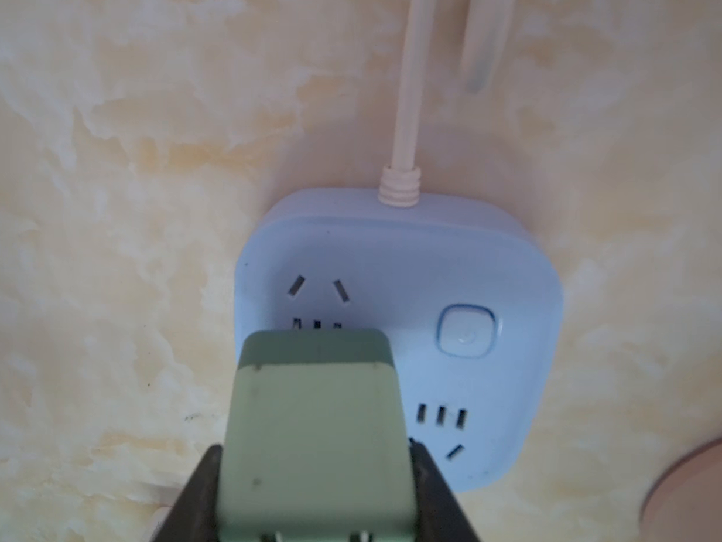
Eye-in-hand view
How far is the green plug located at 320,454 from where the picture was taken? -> about 8.3 cm
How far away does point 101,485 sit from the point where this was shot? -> about 21.5 cm
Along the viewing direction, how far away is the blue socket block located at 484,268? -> about 11.3 cm
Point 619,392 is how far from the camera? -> about 16.6 cm
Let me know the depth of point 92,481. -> about 21.4 cm
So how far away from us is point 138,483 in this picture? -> about 21.2 cm
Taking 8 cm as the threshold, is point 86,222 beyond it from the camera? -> yes
